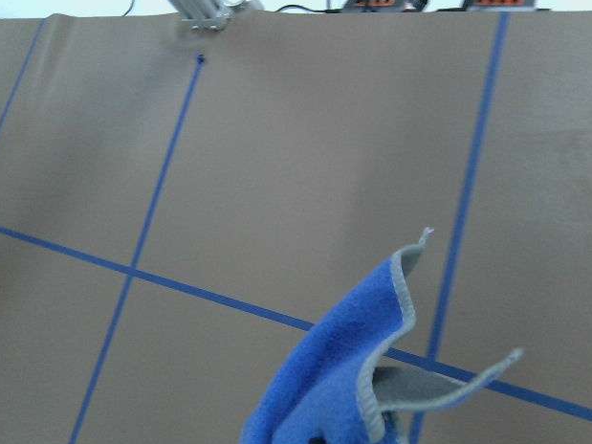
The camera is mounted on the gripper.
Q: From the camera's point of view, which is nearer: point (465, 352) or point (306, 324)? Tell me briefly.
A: It looks like point (465, 352) is nearer.
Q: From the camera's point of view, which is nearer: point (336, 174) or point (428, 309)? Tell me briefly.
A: It looks like point (428, 309) is nearer.
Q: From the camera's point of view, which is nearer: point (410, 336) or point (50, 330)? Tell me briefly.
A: It looks like point (410, 336) is nearer.
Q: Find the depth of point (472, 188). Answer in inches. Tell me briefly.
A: Somewhere near 18.2 inches.
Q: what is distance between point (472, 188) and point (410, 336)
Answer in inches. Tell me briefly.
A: 6.5 inches or so.
